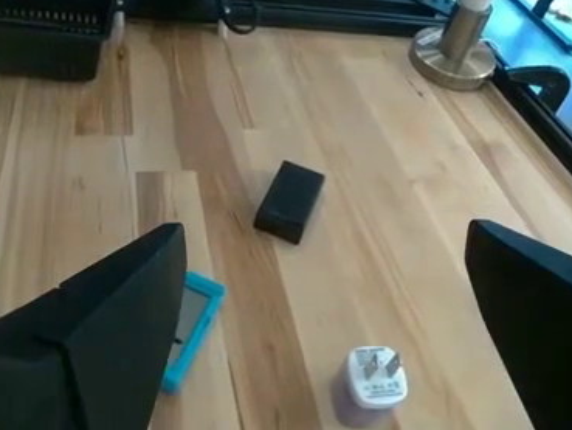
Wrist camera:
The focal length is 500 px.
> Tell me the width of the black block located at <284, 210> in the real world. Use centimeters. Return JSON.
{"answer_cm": 3.4}
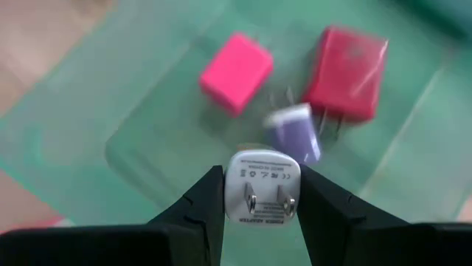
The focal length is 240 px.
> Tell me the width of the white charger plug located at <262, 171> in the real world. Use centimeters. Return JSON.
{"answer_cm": 2.9}
